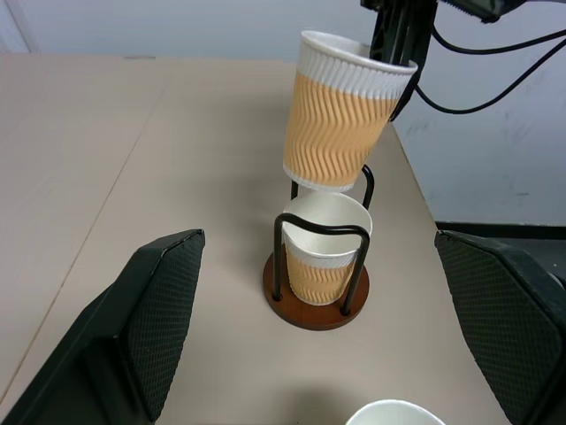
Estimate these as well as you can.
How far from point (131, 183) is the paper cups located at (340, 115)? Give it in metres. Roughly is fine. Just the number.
0.32
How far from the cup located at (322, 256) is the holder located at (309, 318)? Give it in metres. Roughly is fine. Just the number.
0.09
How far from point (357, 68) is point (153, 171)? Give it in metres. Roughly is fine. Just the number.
0.34
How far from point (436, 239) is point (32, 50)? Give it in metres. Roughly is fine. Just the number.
1.06
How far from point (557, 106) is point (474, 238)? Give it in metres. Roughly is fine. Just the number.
1.06
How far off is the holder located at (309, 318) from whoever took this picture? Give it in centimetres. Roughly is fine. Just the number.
31
